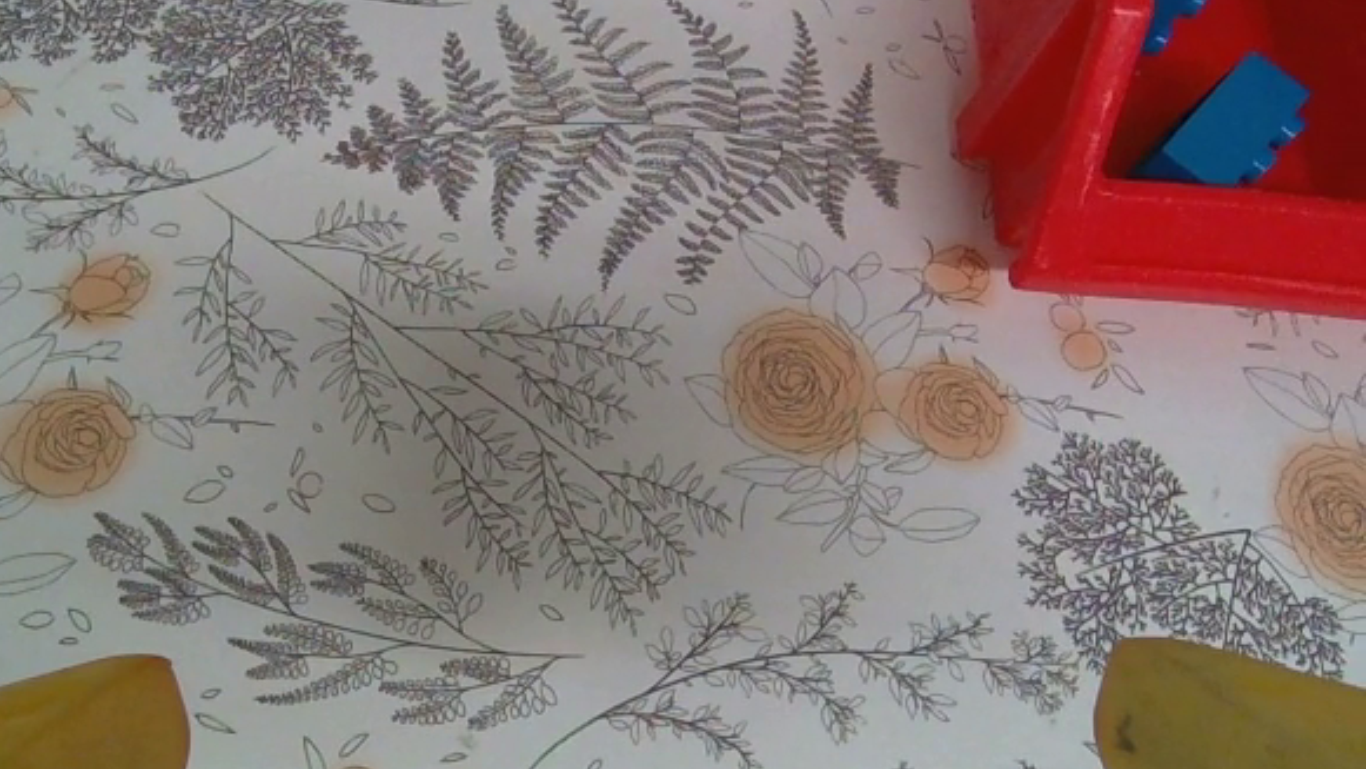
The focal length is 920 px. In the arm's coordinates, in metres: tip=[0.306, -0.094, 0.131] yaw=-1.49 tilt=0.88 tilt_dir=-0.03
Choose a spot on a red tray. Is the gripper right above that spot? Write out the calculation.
Red tray: pixel (1070, 104)
Going straight down, the gripper lands at: (571, 732)
Gap right in the picture ≈ 0.104 m
Gap up in the picture ≈ 0.125 m
Picture right, in the arm's axes = (cos(yaw), sin(yaw)) = (cos(-1.49), sin(-1.49)) = (0.081, -0.997)
Picture up, in the arm's axes = (-sin(yaw), cos(yaw)) = (0.997, 0.081)
Move = gap right · picture right + gap up · picture up = 0.104 · (0.081, -0.997) + 0.125 · (0.997, 0.081) = (0.133, -0.094) m
Goal = tip + move = (0.306, -0.094) + (0.133, -0.094) = (0.439, -0.188) m
Length of the move = √(0.133² + (-0.094)²) = 0.163 m
Lined up (within 0.02 m)? 0.163 ≥ 0.02, so no
